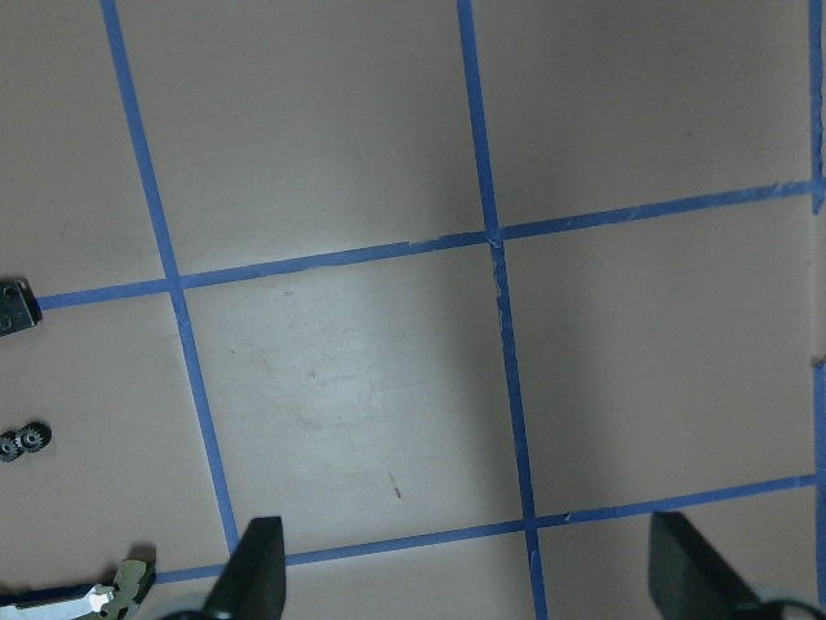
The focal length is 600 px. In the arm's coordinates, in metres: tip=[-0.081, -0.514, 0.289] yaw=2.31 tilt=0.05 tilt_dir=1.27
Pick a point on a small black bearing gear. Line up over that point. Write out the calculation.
Small black bearing gear: pixel (32, 438)
Where the gripper would land: (424, 325)
Gap right in the image: about -0.306 m
Gap up in the image: about -0.079 m
Image right, in the arm's axes = (cos(yaw), sin(yaw)) = (cos(2.31), sin(2.31)) = (-0.674, 0.739)
Image up, in the arm's axes = (-sin(yaw), cos(yaw)) = (-0.739, -0.674)
Move = gap right * image right + gap up * image up = -0.306 * (-0.674, 0.739) + (-0.079) * (-0.739, -0.674) = (0.265, -0.173) m
Target = tip + move = (-0.081, -0.514) + (0.265, -0.173) = (0.184, -0.687) m
Length of the move = sqrt(0.265^2 + (-0.173)^2) = 0.316 m
Lined up before the move (within 0.02 m)? 0.316 >= 0.02, so no
